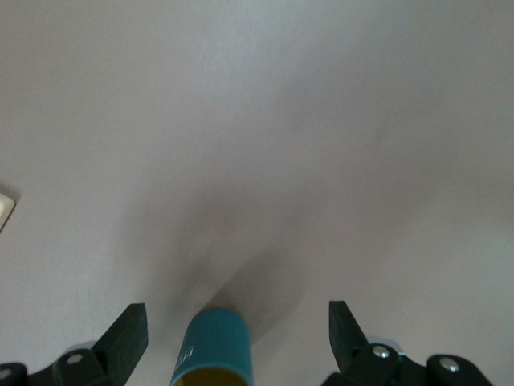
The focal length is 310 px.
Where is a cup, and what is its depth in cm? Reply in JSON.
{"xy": [214, 351], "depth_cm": 27.7}
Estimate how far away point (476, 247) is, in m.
0.373
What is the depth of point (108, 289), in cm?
34.9
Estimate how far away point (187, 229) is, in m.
0.343
